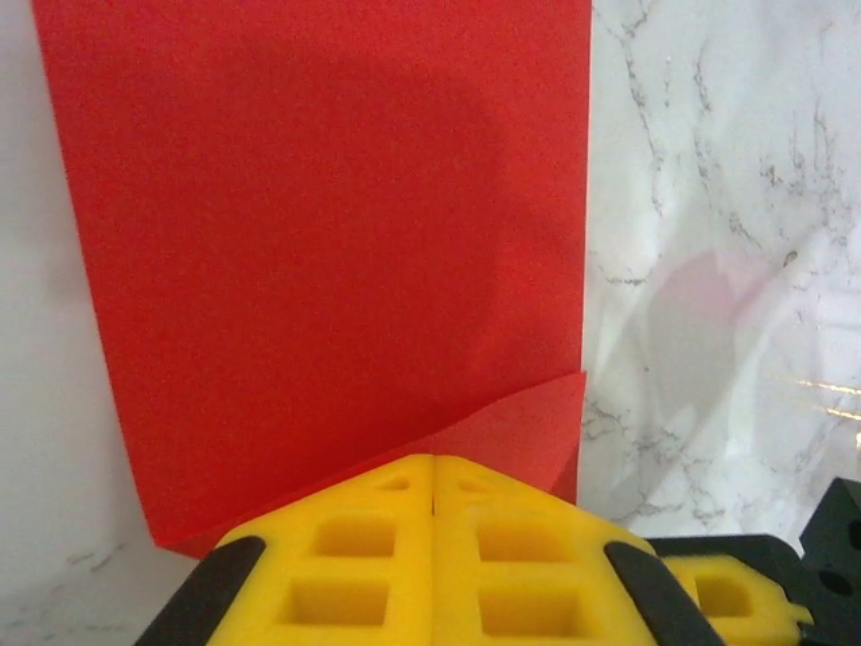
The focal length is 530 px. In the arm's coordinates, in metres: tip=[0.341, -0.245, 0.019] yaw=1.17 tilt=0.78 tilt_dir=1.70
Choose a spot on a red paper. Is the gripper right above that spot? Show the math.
Red paper: pixel (330, 194)
Where the gripper would land: (412, 473)
Gap right in the picture: about -0.017 m
Gap up in the picture: about 0.050 m
Picture right, in the arm's axes = (cos(yaw), sin(yaw)) = (cos(1.17), sin(1.17)) = (0.390, 0.921)
Picture up, in the arm's axes = (-sin(yaw), cos(yaw)) = (-0.921, 0.390)
Move = gap right * picture right + gap up * picture up = -0.017 * (0.390, 0.921) + 0.050 * (-0.921, 0.390) = (-0.053, 0.004) m
New position = tip + move = (0.341, -0.245) + (-0.053, 0.004) = (0.288, -0.241) m
Distance to move = sqrt((-0.053)^2 + 0.004^2) = 0.053 m
Lined up (within 0.02 m)? 0.053 >= 0.02, so no
